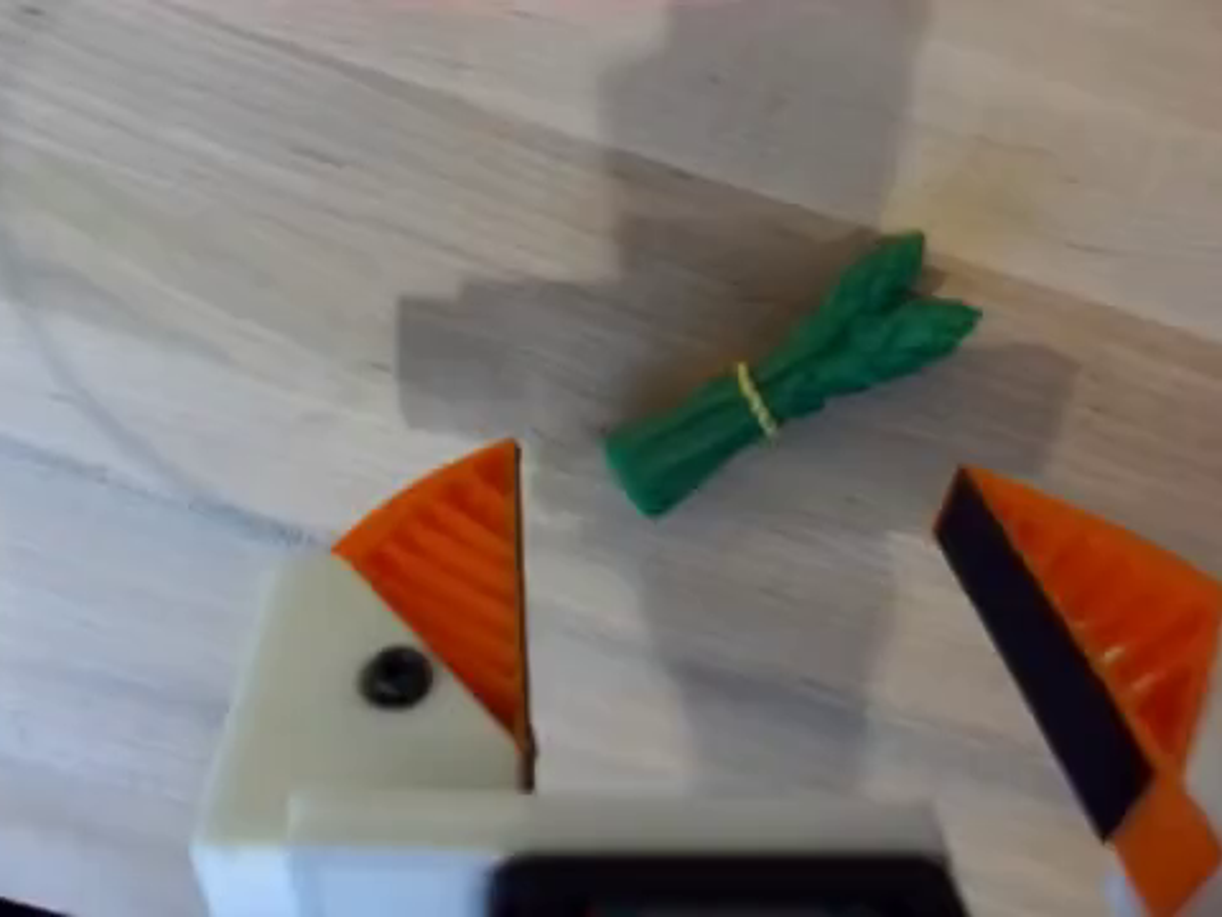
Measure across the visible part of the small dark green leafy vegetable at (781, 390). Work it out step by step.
Physical span ≈ 9.3 cm
Endpoints: (629, 499), (917, 294)
Span in pixels = √((917 − 629)² + (499 − 294)²) = 354 px
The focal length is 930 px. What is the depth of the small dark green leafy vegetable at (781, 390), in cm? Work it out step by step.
Depth = focal length × physical span ÷ span in pixels = 930 × 9.3 ÷ 354 = 24.4 cm
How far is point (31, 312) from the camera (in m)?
0.27
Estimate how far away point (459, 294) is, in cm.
25.7
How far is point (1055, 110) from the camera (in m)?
0.22
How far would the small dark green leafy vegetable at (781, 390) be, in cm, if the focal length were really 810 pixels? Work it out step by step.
Depth = focal length × physical span ÷ span in pixels = 810 × 9.3 ÷ 354 = 21.3 cm
